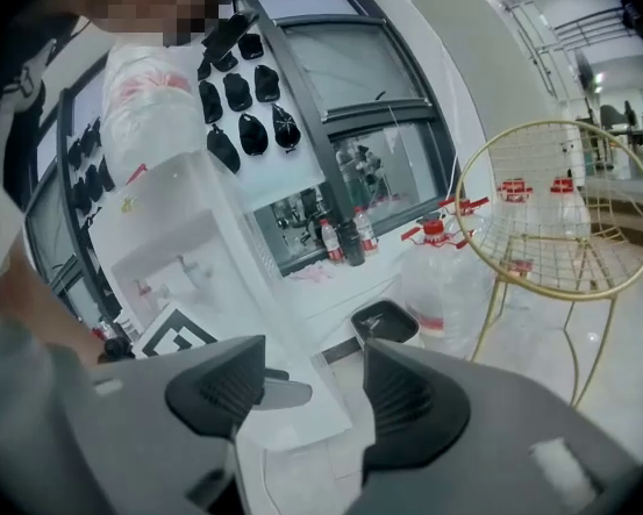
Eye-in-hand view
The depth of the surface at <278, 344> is 33.3 centimetres.
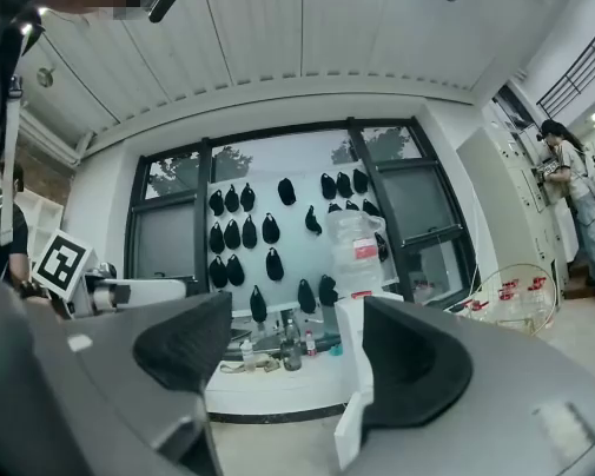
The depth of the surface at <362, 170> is 173.2 centimetres.
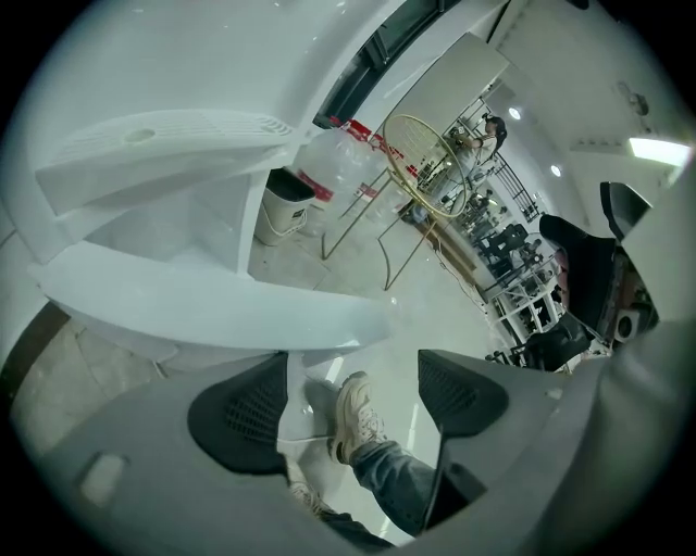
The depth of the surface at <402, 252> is 132.2 centimetres.
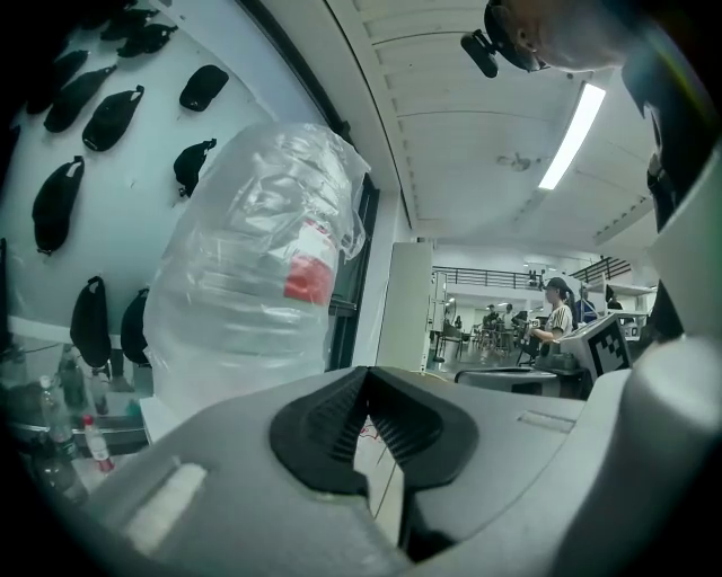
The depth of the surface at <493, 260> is 495.5 centimetres.
